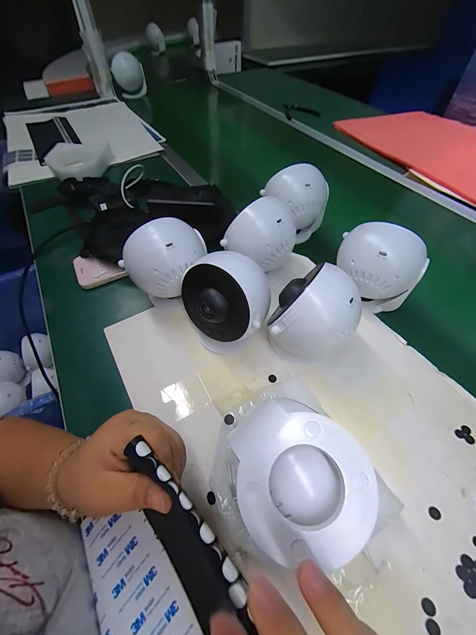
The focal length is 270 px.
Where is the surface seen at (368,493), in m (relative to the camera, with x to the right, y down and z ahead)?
(0.080, 0.108, 0.163)

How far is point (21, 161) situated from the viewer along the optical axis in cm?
69.8

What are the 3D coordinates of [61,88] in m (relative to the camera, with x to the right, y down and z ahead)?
(-0.688, -0.893, 1.037)

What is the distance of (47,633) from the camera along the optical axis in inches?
6.97

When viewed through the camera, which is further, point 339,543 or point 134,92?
point 134,92

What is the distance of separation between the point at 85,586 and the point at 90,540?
0.03 m

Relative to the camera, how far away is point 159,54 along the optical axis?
5.166ft

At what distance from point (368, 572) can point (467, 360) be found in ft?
3.53

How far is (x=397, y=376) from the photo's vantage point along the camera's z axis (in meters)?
0.34

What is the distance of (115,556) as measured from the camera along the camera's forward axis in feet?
0.73

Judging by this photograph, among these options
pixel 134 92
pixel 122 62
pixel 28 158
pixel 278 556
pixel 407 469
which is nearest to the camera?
pixel 278 556

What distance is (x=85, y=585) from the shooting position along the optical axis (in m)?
0.22

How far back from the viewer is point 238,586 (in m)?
0.13

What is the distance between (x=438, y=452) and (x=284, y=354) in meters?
0.19

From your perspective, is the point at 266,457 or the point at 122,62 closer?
the point at 266,457

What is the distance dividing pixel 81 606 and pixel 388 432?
0.32 m

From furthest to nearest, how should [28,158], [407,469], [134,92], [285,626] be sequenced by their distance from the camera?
[134,92] > [28,158] > [407,469] > [285,626]

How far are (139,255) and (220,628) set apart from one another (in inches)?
12.75

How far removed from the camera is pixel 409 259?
321 millimetres

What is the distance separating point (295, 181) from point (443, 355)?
1.01 metres

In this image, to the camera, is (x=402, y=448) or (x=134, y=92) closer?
(x=402, y=448)

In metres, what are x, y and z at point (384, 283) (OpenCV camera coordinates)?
(0.186, -0.043, 0.338)

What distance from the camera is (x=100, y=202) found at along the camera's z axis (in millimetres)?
524
